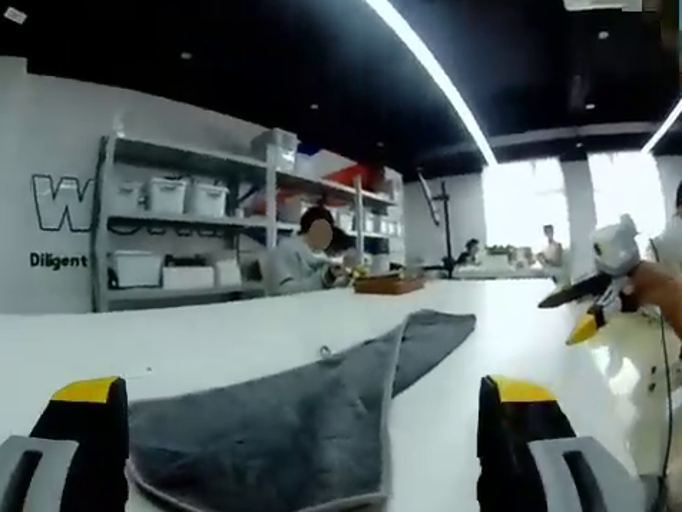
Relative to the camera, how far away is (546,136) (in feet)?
14.392

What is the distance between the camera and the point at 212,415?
10.40 inches

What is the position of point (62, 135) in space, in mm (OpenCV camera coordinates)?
(-2280, -1009, 1567)

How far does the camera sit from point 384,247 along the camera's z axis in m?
5.338

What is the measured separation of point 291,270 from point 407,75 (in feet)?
8.042

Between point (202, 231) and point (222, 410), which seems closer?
point (222, 410)

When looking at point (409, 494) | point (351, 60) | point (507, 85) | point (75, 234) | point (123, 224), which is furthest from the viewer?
point (507, 85)

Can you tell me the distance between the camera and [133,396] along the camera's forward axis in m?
0.280

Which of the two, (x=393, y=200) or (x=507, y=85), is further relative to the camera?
(x=393, y=200)

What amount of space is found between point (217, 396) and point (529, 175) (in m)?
6.277

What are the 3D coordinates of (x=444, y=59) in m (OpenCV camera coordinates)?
(1.220, -2.116, 2.697)

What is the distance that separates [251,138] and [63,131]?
2184 mm

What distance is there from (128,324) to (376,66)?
298.8 centimetres

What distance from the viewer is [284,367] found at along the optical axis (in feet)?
1.475

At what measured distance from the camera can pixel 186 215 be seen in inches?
79.15

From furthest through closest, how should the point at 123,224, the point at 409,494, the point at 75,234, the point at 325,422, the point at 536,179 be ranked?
1. the point at 536,179
2. the point at 123,224
3. the point at 75,234
4. the point at 325,422
5. the point at 409,494

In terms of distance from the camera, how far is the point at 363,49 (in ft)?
7.602

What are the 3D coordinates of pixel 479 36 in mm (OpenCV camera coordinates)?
(1479, -2139, 2220)

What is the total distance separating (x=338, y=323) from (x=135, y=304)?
7.230 ft

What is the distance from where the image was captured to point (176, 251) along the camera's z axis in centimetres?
255.6

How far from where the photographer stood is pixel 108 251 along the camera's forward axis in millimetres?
1857

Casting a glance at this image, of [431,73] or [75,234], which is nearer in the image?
[75,234]

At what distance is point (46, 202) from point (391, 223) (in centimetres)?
450.4
